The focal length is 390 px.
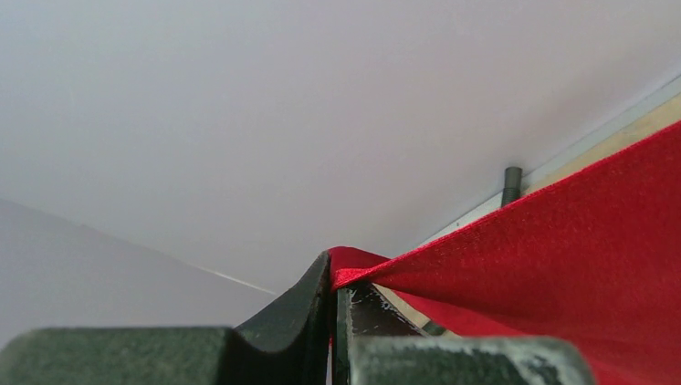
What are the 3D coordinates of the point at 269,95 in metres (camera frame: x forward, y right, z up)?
(0.394, -0.070, 0.097)

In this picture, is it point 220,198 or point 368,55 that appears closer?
point 368,55

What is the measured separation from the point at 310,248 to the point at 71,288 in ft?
0.96

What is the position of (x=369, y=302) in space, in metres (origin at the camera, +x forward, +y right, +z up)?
(0.095, 0.007, -0.027)

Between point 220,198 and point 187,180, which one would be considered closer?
point 187,180

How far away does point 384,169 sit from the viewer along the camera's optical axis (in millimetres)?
502

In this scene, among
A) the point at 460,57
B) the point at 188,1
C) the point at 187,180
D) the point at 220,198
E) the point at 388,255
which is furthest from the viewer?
the point at 388,255

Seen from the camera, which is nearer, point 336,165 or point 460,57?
point 460,57

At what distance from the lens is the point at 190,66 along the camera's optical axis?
0.36 m

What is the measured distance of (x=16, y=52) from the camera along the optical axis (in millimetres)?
322

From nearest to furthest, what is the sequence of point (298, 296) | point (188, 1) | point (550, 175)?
point (298, 296) → point (188, 1) → point (550, 175)

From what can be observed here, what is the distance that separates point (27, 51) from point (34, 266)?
202 millimetres

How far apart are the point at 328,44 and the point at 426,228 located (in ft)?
1.15

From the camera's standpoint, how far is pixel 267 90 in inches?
15.33

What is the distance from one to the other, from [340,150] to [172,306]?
11.00 inches

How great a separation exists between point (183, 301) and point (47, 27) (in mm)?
327

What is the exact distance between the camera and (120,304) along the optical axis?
1.427 ft

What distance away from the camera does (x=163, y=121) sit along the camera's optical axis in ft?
1.28

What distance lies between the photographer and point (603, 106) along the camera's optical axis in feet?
1.64

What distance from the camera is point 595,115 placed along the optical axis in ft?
1.67

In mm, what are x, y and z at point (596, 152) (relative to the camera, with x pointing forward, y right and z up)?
(513, 349, 54)

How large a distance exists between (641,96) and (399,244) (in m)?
0.40

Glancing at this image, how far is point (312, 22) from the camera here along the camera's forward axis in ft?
1.16
